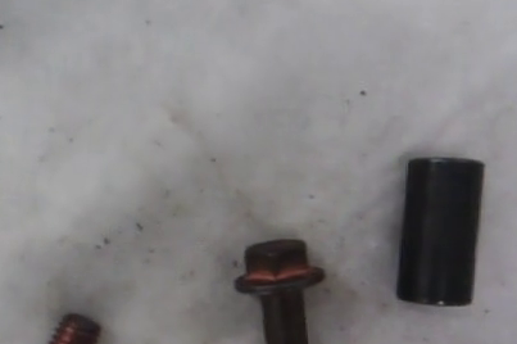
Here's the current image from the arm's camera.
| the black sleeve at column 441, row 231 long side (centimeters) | 3.4 |
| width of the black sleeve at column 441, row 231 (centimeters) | 1.7 |
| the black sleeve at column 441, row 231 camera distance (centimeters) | 14.5 |
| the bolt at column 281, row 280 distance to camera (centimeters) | 13.9 |
